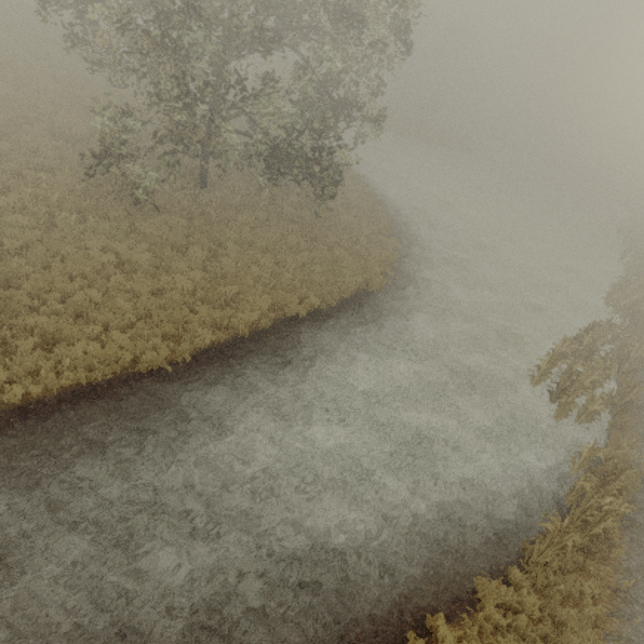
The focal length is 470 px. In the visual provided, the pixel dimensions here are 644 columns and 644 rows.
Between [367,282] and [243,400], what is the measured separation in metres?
9.72

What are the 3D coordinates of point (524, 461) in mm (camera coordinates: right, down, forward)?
(6388, 4375, 14514)

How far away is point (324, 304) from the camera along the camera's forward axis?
18054 mm

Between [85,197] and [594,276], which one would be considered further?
[594,276]

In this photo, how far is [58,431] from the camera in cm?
1043

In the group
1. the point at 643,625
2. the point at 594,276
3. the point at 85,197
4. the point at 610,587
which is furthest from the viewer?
the point at 594,276

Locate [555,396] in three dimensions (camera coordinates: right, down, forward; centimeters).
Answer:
(882, 279, 1743)

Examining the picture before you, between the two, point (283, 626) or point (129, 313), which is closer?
point (283, 626)

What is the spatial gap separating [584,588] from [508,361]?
1007 centimetres

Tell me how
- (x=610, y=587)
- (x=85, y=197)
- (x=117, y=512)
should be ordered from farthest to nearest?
(x=85, y=197) > (x=610, y=587) > (x=117, y=512)

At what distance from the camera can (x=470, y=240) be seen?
31.0 metres

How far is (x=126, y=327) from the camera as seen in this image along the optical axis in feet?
45.0

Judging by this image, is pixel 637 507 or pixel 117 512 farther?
pixel 637 507

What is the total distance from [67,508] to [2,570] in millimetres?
1386

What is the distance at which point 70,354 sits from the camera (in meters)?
11.8

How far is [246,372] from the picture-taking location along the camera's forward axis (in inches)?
545

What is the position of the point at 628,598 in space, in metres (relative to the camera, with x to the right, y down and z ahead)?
(7.18, 6.47, 10.61)

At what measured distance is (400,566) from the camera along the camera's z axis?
1025cm

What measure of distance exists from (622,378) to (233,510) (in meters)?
17.4

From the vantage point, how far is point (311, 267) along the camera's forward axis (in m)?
19.6
